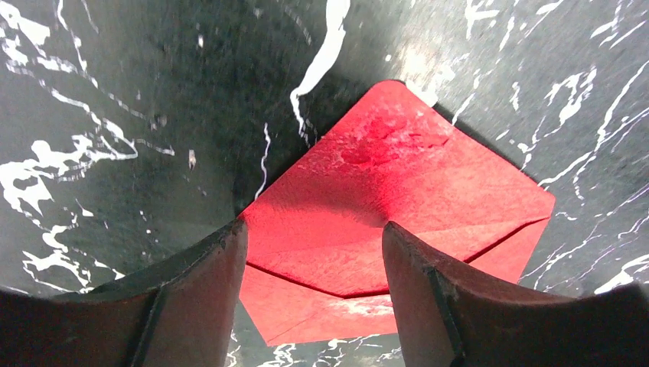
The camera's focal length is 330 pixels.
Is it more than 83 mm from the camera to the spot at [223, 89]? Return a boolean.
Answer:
true
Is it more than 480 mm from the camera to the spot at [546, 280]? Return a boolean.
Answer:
false
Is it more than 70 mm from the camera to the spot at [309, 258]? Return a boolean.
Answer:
true
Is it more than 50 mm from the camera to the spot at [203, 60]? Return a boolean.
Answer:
true
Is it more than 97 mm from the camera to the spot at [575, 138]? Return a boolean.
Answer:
true
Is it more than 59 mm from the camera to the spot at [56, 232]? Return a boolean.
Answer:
true
